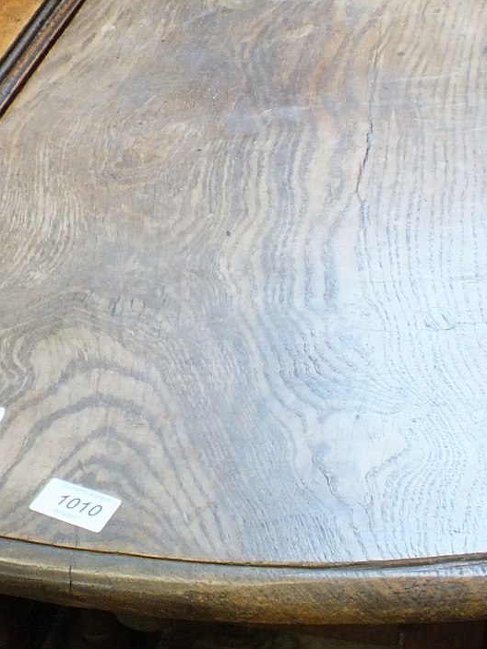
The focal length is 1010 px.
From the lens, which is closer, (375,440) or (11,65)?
(375,440)

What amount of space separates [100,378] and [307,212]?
27 centimetres

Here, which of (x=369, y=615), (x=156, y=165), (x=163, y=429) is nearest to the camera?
(x=369, y=615)

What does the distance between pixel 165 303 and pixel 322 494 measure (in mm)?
256

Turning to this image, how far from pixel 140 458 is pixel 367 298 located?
24 cm

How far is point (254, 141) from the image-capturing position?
103 centimetres

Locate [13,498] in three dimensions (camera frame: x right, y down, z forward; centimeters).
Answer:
(-16, 12, 69)

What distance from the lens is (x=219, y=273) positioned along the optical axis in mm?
873

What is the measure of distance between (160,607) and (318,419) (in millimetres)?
178

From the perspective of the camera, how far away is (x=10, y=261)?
912mm

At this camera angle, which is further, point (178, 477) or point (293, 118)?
point (293, 118)

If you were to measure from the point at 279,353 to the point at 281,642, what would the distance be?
0.91 m

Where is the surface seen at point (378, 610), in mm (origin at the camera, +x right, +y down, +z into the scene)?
(84, 178, 611)

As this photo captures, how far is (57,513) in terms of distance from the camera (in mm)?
672

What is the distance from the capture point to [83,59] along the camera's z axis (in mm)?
1209

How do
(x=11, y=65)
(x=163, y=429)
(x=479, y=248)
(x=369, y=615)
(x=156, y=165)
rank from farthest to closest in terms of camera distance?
1. (x=11, y=65)
2. (x=156, y=165)
3. (x=479, y=248)
4. (x=163, y=429)
5. (x=369, y=615)

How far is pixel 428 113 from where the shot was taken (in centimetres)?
104

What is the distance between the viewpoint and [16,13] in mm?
1320

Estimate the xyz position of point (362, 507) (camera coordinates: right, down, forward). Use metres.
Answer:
(0.08, 0.12, 0.65)

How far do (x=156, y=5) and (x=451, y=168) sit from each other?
0.53 meters

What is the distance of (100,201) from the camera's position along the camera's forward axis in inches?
38.4

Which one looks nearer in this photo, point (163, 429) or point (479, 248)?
point (163, 429)

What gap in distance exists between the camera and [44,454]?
71cm
